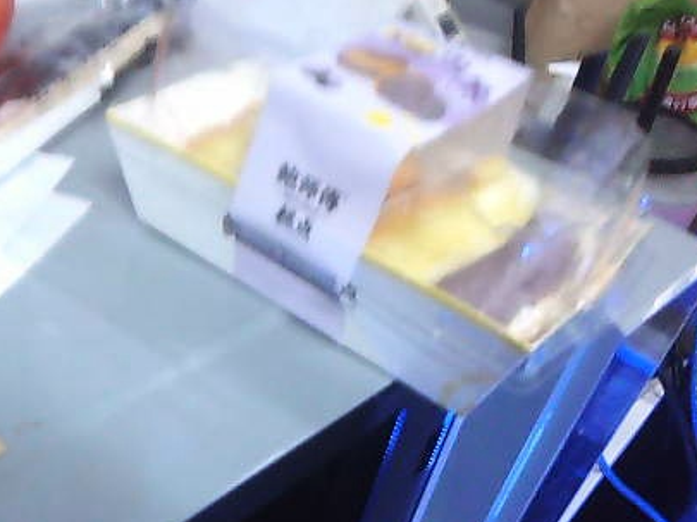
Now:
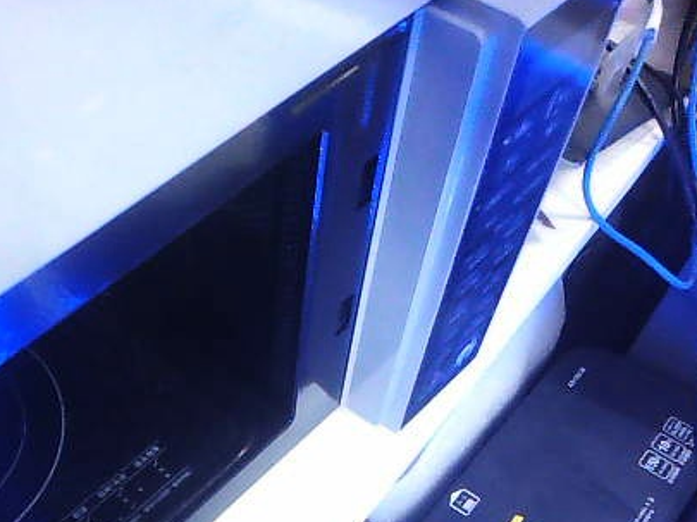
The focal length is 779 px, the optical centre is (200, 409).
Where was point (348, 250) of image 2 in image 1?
[396, 512]
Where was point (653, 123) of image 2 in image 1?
[655, 381]
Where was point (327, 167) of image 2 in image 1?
[397, 440]
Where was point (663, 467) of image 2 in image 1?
out of view
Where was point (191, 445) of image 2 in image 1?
out of view
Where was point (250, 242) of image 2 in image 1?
[295, 493]
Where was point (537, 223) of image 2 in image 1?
hidden
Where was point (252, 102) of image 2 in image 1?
[349, 389]
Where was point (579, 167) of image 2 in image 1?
hidden
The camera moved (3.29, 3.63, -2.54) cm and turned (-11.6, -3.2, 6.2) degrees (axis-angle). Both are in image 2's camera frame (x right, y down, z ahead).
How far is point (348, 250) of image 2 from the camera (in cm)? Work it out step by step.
Same point in image 1: (396, 512)
Lens distortion: small
Without the rotation = (396, 512) rotated by (11.6, 3.2, -6.2) degrees = (444, 330)
Disparity in x = 444 - 348 = 96 px
Pixels from centre = 444 - 200 = 244 px
Depth = (focal length * move right - pixels from centre * move ahead) / disparity = (779 * 3.29 - 244 * (-2.54)) / 96 = (2562.91 - (-619.76)) / 96 = 3182.67 / 96 = 33.2 cm
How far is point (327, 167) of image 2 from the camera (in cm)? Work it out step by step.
Same point in image 1: (397, 440)
Lens distortion: small
Without the rotation = (397, 440) rotated by (11.6, 3.2, -6.2) degrees = (441, 256)
Disparity in x = 441 - 327 = 114 px
Pixels from centre = 441 - 200 = 241 px
Depth = (focal length * move right - pixels from centre * move ahead) / disparity = (779 * 3.29 - 241 * (-2.54)) / 114 = (2562.91 - (-612.14)) / 114 = 3175.05 / 114 = 27.9 cm
